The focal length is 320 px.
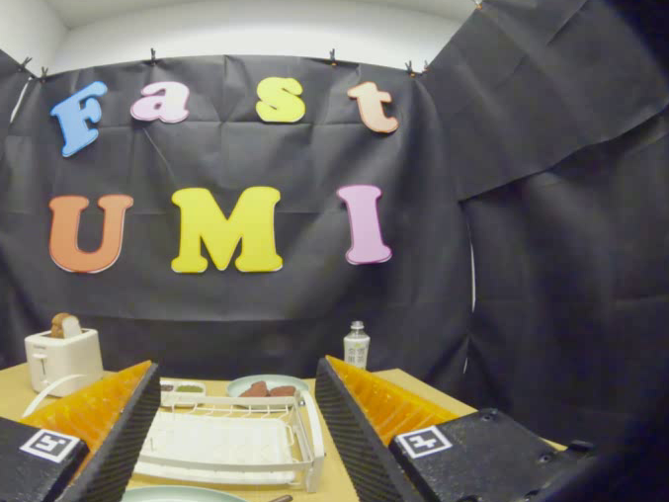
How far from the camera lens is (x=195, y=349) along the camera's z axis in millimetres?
870

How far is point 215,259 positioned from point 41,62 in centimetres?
175.8

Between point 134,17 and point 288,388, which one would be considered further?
point 134,17

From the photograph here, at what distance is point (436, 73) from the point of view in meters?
1.17

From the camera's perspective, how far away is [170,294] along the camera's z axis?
2.870 ft

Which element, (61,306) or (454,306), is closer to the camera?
(61,306)

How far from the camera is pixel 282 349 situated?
96.0 centimetres

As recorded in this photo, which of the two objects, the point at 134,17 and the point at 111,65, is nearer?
the point at 111,65

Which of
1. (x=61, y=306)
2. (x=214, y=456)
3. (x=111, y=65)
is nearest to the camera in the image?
(x=214, y=456)

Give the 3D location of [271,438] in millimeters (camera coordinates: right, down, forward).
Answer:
(-79, 375, 457)

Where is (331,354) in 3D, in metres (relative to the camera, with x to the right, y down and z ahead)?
(0.008, 0.387, 1.008)

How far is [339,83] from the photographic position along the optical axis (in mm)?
1192

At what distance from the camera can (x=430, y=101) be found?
1259 millimetres

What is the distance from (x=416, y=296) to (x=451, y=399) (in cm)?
54.7

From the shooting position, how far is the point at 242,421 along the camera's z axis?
1.679ft

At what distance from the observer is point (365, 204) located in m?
1.12

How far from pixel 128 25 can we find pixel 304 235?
5.823 feet

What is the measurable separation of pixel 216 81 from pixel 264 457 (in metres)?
1.33

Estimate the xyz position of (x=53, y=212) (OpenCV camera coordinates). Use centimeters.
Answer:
(-91.8, -14.3, 75.0)

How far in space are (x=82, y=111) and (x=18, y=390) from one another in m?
1.13

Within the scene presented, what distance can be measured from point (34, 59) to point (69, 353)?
1.86 meters

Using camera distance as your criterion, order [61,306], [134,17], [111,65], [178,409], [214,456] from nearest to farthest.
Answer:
[214,456] → [178,409] → [61,306] → [111,65] → [134,17]

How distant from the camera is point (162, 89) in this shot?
3.057 feet
